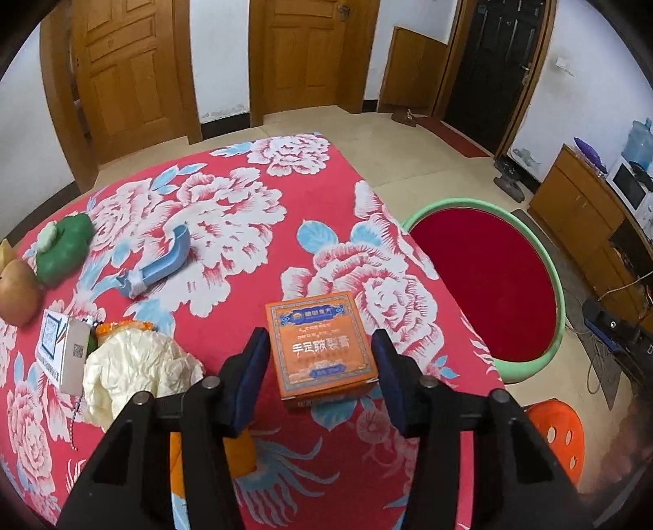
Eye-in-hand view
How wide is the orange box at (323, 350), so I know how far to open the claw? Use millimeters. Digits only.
41
